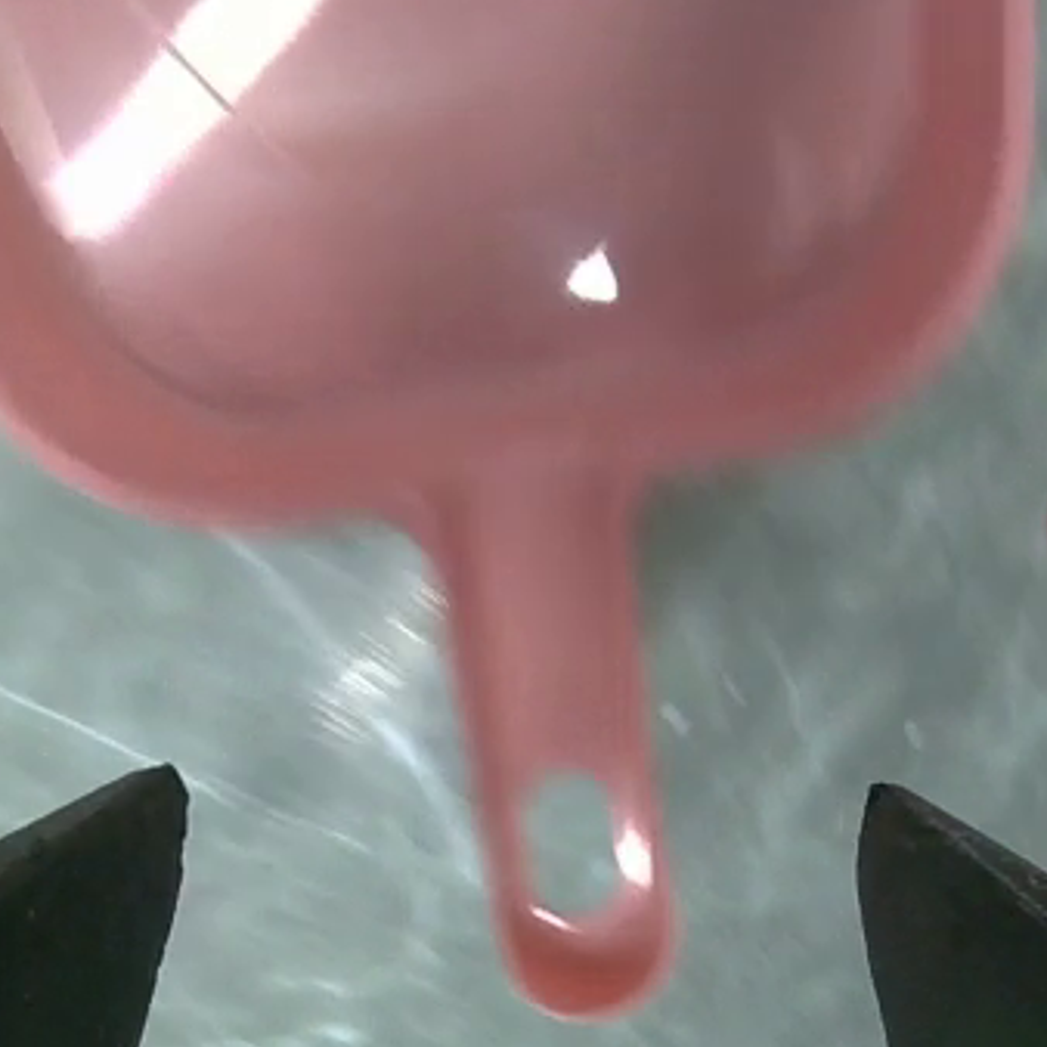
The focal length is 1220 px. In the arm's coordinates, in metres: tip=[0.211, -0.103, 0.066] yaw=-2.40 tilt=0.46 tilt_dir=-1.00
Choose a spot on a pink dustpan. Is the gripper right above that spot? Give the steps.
Pink dustpan: pixel (456, 224)
Spot straight below the gripper: (506, 623)
Offset right in the image ~ -0.007 m
Offset up in the image ~ 0.063 m
Image right, in the arm's axes = (cos(yaw), sin(yaw)) = (cos(-2.40), sin(-2.40)) = (-0.737, -0.675)
Image up, in the arm's axes = (-sin(yaw), cos(yaw)) = (0.675, -0.737)
Move = offset right * image right + offset up * image up = -0.007 * (-0.737, -0.675) + 0.063 * (0.675, -0.737) = (0.048, -0.042) m
Goal = tip + move = (0.211, -0.103) + (0.048, -0.042) = (0.259, -0.145) m
Length of the move = sqrt(0.048**2 + (-0.042)**2) = 0.064 m
Lined up (within 0.02 m)? 0.064 >= 0.02, so no
